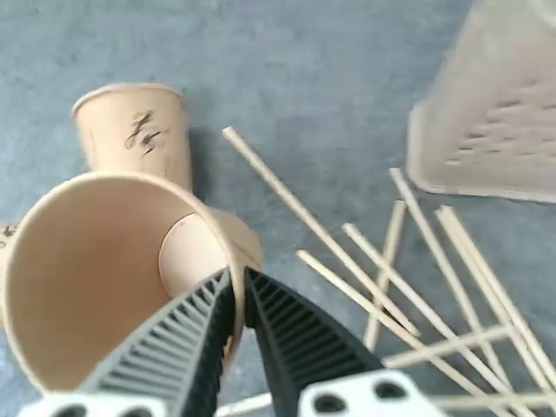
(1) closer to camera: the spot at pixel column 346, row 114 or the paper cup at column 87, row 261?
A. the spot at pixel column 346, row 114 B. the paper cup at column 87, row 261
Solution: B
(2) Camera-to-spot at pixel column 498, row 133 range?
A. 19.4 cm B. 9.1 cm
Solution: A
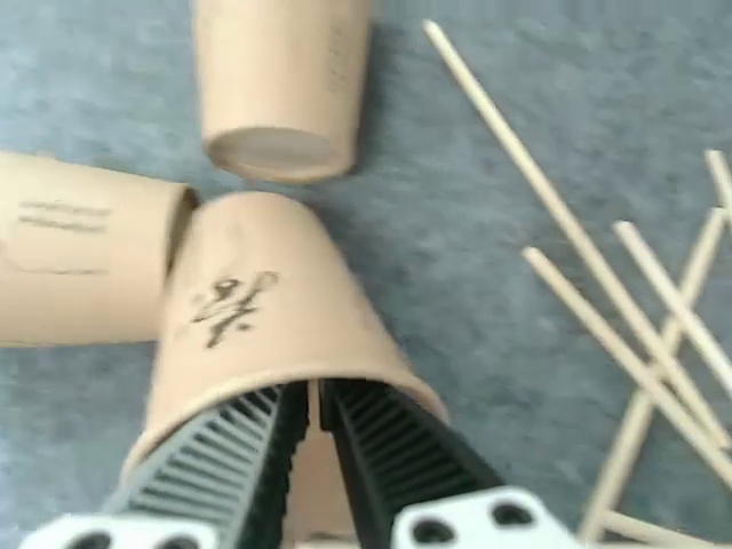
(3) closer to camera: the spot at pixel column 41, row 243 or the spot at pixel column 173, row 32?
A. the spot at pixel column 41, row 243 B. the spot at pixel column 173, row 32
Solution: A
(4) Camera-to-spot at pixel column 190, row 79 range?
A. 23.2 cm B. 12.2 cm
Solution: A
